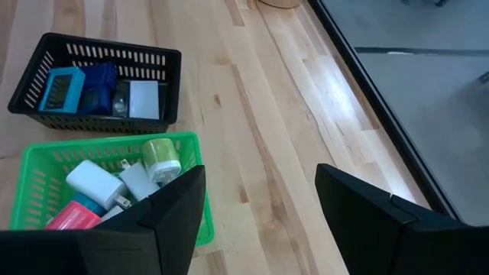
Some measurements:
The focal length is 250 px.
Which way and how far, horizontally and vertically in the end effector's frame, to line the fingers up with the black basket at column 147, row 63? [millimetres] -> The sideways and vertical offset from the gripper's axis to the black basket at column 147, row 63 is 139 millimetres left and 30 millimetres up.
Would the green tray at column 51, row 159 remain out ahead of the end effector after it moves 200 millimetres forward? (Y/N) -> N
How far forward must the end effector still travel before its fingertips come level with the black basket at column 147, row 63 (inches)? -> The axial distance from the jaws to the black basket at column 147, row 63 is 9.7 inches.
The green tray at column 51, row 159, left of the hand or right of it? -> Relative to the end effector, the green tray at column 51, row 159 falls on the left.
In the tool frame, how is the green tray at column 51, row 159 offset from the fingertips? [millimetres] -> Measured from the fingertips in the end effector's frame, the green tray at column 51, row 159 lies 193 millimetres left, 47 millimetres down and 115 millimetres forward.
